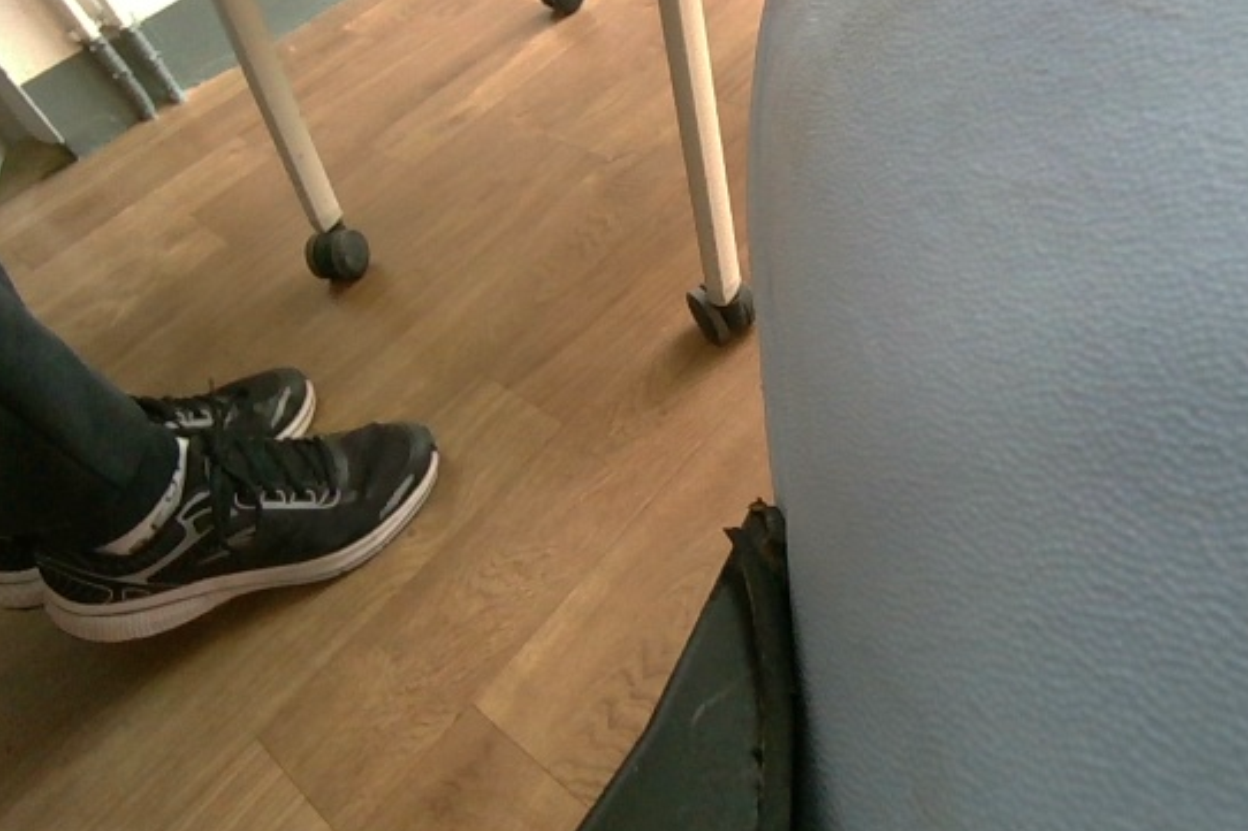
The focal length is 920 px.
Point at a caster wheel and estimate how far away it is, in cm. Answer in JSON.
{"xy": [335, 252], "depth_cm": 85.9}
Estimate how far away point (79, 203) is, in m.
1.150
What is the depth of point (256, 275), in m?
0.961
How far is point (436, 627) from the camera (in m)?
0.635
